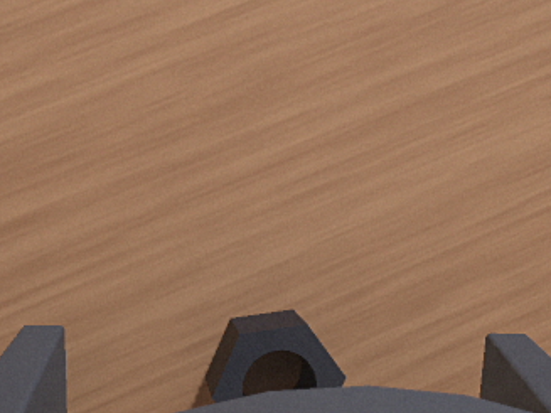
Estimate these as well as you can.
Input: What's the depth of the nut at (260, 339) in this frame? Round it.
Output: 0.12m
Input: How much distance lies between the nut at (260, 339) and the surface at (155, 2), point to point? Round it.
Output: 0.06m
Input: What's the range from the camera to the surface at (66, 299)? Round it.
Output: 0.12m
Input: So how far away from us is the surface at (135, 58) in this picture? Round it.
Output: 0.12m
Input: How far back from the lens is the surface at (155, 2)? Round it.
Output: 0.12m
Input: Measure the surface at (526, 172) to the surface at (364, 149), straight line. Round it.
Output: 0.03m
Input: the camera and the surface at (76, 189) more than 0.062m apart? True or false?
Output: true
Input: Say the depth of the surface at (364, 149). Round it.
Output: 0.13m
